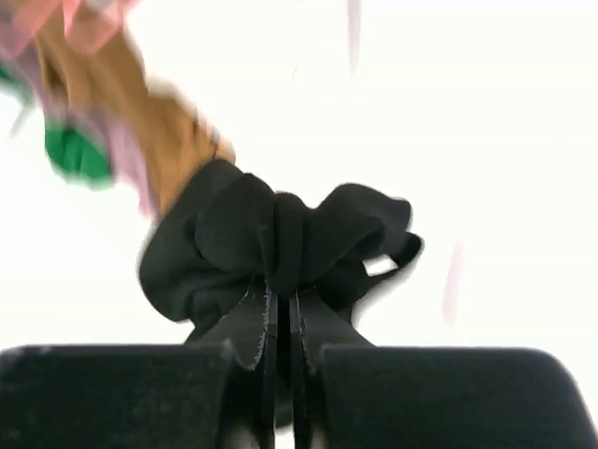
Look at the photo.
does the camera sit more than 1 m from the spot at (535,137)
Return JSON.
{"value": false}

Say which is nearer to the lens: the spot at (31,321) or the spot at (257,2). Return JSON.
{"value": "spot at (31,321)"}

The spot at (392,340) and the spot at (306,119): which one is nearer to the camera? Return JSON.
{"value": "spot at (392,340)"}

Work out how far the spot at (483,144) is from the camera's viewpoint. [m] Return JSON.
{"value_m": 0.568}

